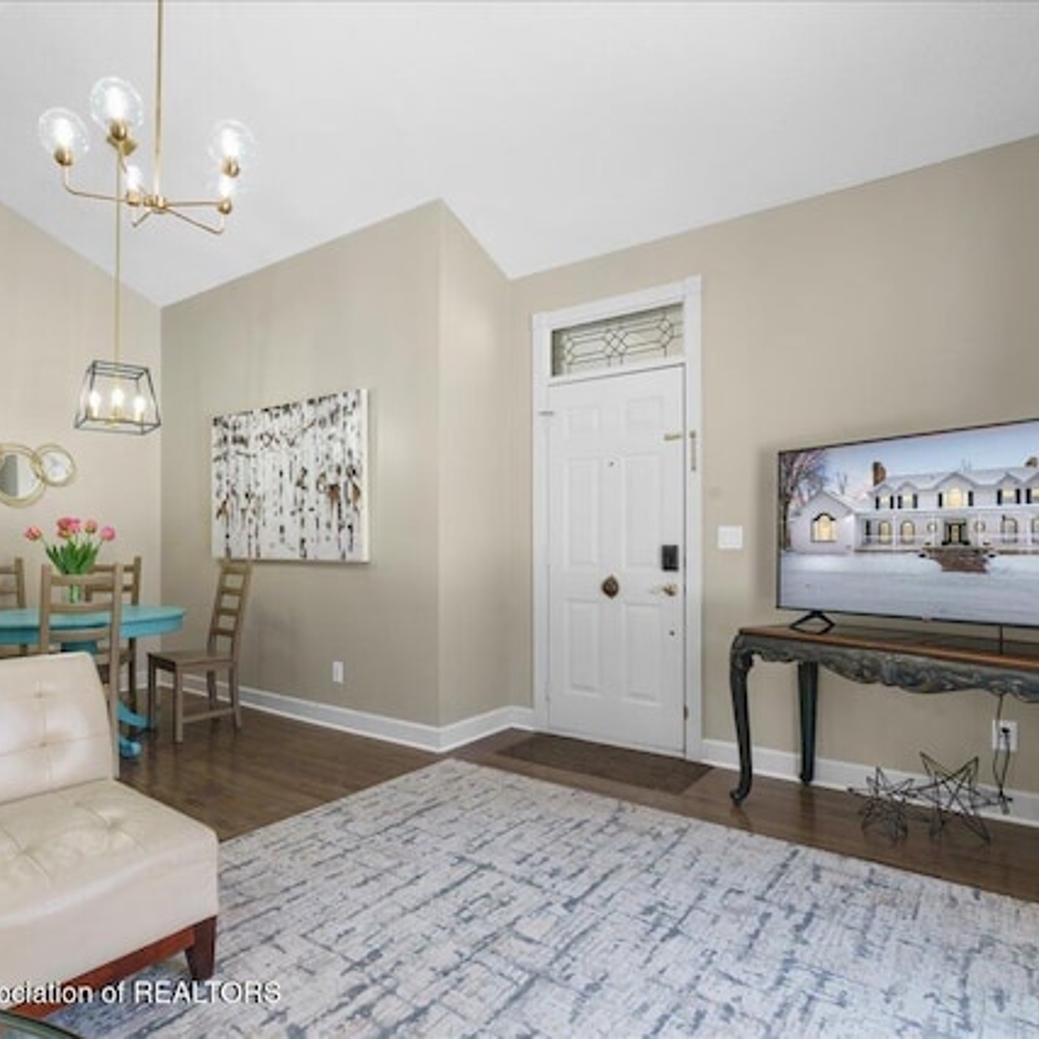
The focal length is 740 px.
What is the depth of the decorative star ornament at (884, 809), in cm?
316.9
